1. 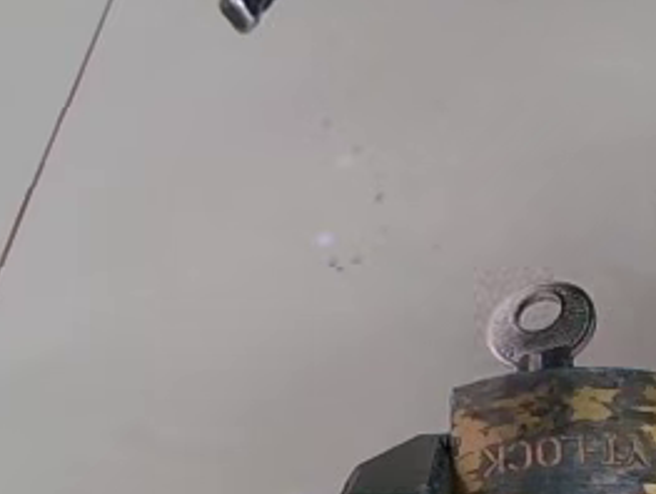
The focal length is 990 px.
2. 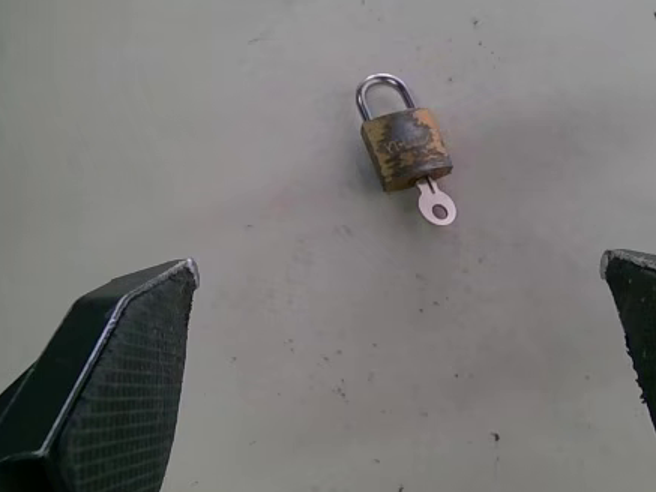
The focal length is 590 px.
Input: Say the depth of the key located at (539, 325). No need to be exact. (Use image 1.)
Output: Its depth is about 11 centimeters.
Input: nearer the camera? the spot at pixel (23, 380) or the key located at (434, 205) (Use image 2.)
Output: The spot at pixel (23, 380) is nearer.
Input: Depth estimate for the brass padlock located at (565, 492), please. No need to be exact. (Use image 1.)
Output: Maybe 9 centimeters.
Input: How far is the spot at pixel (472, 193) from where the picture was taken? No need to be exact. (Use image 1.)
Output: Depth: 29 centimeters.
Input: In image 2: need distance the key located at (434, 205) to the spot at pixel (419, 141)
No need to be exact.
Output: Best guess: 2 centimeters.
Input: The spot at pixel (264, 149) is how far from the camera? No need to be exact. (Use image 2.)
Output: 20 centimeters.
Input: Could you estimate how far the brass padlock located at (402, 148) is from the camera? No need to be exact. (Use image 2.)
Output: Close to 19 centimeters.
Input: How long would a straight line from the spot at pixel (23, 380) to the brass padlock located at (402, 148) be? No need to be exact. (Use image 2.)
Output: It comes to 15 centimeters.
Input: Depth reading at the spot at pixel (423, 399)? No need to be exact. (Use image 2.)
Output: Maybe 17 centimeters.
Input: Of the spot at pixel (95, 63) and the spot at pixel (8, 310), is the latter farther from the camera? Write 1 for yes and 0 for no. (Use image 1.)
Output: 0
